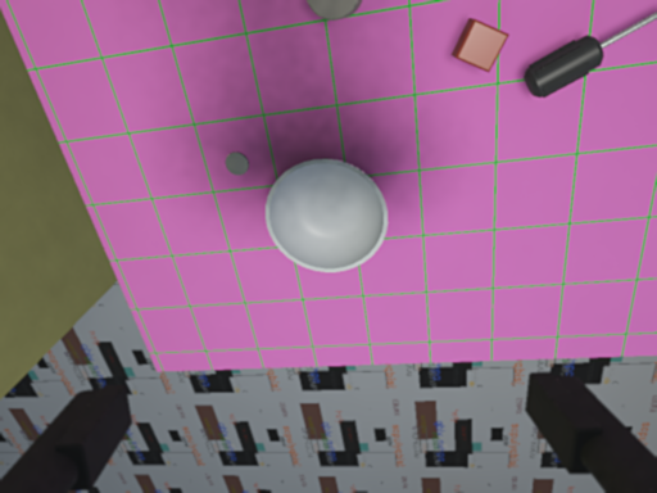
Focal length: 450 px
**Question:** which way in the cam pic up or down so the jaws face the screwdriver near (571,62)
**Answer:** up

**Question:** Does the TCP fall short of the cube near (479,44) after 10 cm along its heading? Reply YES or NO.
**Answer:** YES

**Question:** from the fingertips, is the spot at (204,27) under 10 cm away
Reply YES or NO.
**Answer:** NO

